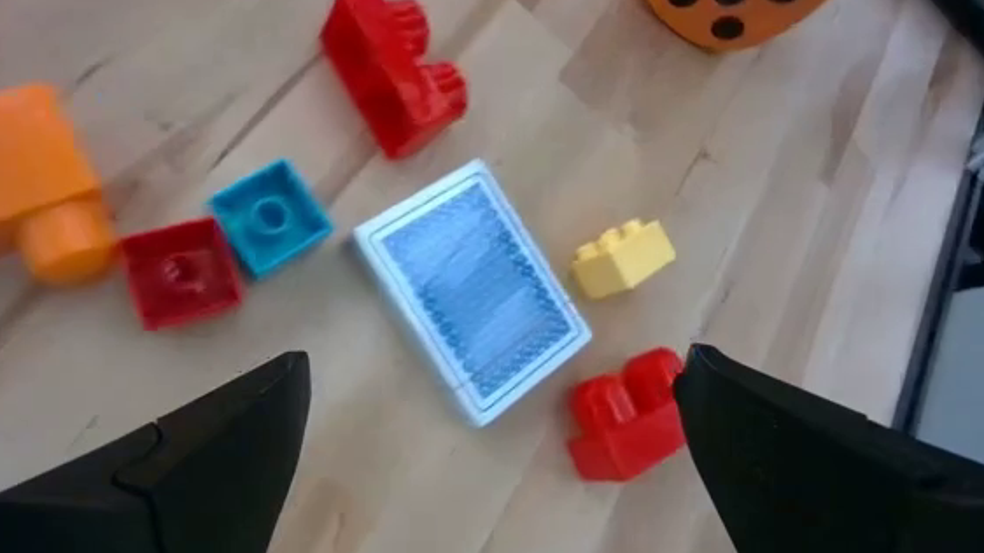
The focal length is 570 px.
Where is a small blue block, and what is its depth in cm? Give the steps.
Position in the image: (272, 217)
Opposite edges: (230, 241), (310, 190)
Apparent size = √((310 − 230)² + (241 − 190)²) = 95 px
Real size ≈ 3.3 cm
Distance from the camera = focal length × real size / apparent size = 570 × 3.3 / 95 = 19.8 cm
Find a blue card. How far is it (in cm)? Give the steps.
Position in the image: (475, 293)
Opposite edges: (414, 196), (533, 385)
Apparent size = √((533 − 414)² + (385 − 196)²) = 223 px
Real size ≈ 8.9 cm
Distance from the camera = focal length × real size / apparent size = 570 × 8.9 / 223 = 22.7 cm
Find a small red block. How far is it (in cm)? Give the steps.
Position in the image: (179, 261)
Opposite edges: (130, 286), (233, 260)
Apparent size = √((233 − 130)² + (286 − 260)²) = 106 px
Real size ≈ 3.3 cm
Distance from the camera = focal length × real size / apparent size = 570 × 3.3 / 106 = 17.7 cm
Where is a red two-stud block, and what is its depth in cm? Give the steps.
Position in the image: (408, 93)
Opposite edges: (347, 89), (425, 43)
Apparent size = √((425 − 347)² + (89 − 43)²) = 91 px
Real size ≈ 3.8 cm
Distance from the camera = focal length × real size / apparent size = 570 × 3.8 / 91 = 23.8 cm
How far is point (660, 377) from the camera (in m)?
0.243
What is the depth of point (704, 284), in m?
0.294
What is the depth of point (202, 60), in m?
0.225
